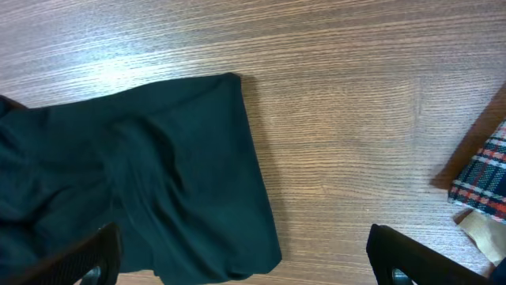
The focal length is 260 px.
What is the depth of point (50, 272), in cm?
6.1
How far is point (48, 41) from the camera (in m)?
0.27
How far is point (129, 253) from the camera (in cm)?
28.4
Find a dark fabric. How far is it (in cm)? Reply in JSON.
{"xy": [134, 158], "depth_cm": 25.8}
